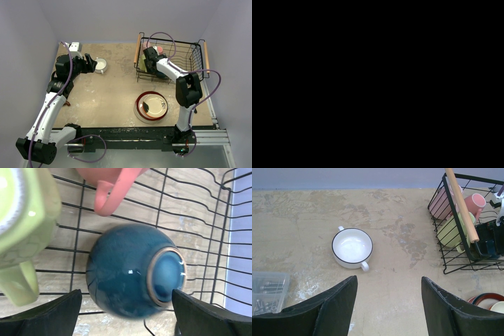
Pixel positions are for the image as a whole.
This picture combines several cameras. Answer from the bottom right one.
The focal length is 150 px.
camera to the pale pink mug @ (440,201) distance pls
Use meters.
0.523 meters, roughly.

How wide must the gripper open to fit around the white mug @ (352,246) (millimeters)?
Probably around 107 millimeters.

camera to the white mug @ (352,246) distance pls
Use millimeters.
About 447 millimeters from the camera.

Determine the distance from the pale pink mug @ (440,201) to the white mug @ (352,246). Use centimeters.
I'd say 33.0 centimeters.

